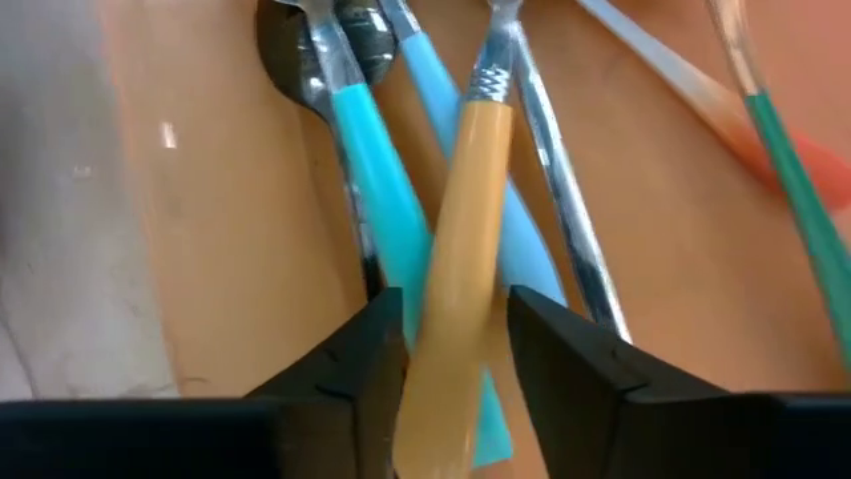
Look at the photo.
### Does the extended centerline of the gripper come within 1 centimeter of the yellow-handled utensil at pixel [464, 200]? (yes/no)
No

